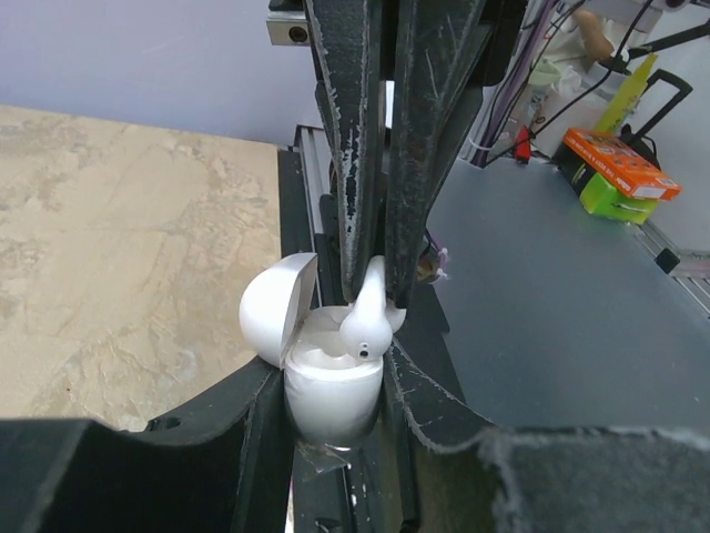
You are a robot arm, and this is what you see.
From the camera's viewpoint, the farther of the spot at pixel x=204, y=208 and the spot at pixel x=213, y=396 is the spot at pixel x=204, y=208.
Seen from the camera, the spot at pixel x=377, y=250 lies at a depth of 10 centimeters.
Depth-wise, of the spot at pixel x=453, y=366 and the spot at pixel x=666, y=265, the nearer is the spot at pixel x=453, y=366.
